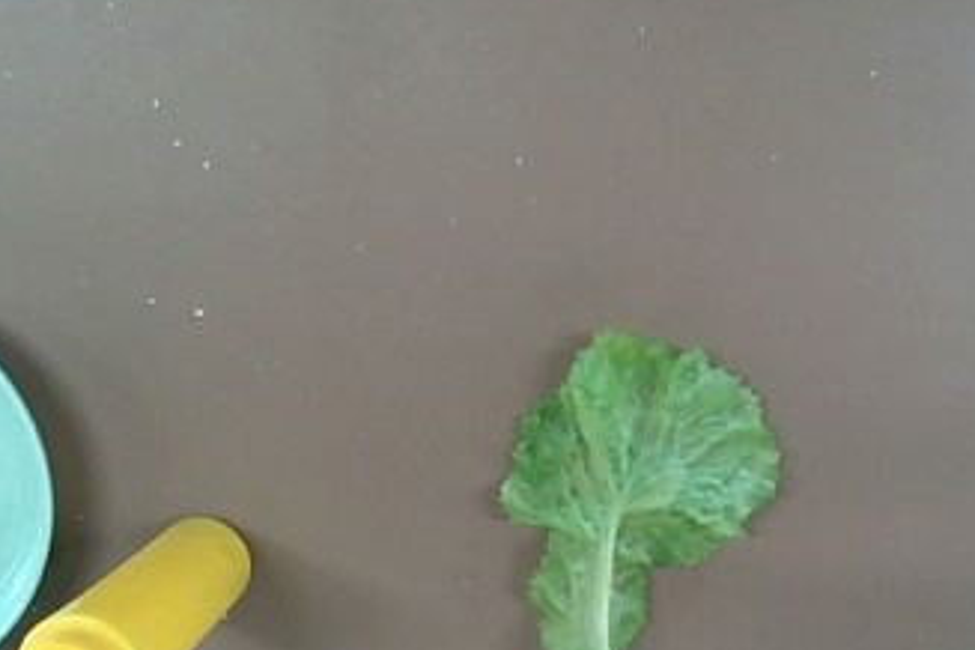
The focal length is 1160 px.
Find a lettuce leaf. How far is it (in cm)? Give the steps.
Location: (630, 472)
Edges: (536, 611), (717, 363)
Size in pixels = √((717 - 536)² + (611 - 363)²) = 307 px
True size ≈ 14.3 cm
Distance = focal length · true size / size in pixels = 1160 · 14.3 / 307 = 54.0 cm
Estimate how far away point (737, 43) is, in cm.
50.5
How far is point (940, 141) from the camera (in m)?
0.511
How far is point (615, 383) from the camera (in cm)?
52.0
